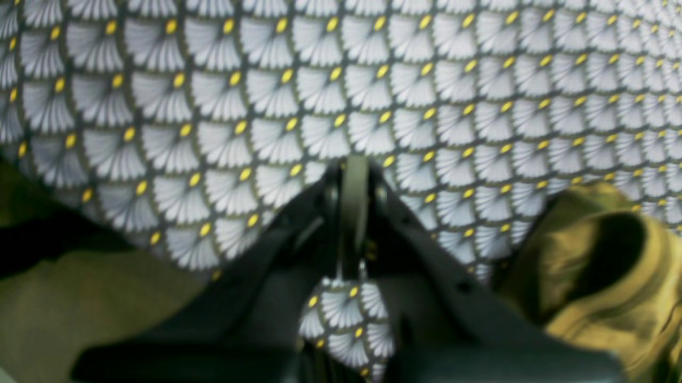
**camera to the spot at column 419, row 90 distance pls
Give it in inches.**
7.1 inches

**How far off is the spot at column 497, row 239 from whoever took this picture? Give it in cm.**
20.2 centimeters

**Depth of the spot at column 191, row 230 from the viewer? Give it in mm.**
163 millimeters

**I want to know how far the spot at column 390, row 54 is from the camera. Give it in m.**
0.174 meters

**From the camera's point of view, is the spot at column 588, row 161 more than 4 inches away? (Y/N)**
Y

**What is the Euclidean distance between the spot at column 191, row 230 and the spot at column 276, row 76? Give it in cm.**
10.0 centimeters

